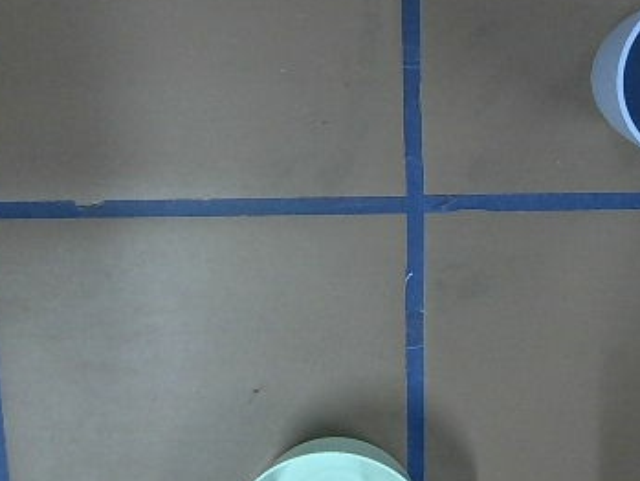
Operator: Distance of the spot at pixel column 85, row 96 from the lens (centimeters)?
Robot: Maybe 48.2 centimeters.
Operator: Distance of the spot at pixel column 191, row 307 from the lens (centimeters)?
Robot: Maybe 50.3 centimeters.
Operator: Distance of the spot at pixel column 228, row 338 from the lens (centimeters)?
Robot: Maybe 50.5 centimeters.
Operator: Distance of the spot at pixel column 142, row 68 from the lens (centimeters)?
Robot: Maybe 47.6 centimeters.
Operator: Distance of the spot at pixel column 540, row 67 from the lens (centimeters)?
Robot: Maybe 45.7 centimeters.
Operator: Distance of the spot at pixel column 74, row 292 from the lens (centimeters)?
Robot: Maybe 50.7 centimeters.
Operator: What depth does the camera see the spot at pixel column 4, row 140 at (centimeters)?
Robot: 49.1 centimeters from the camera.
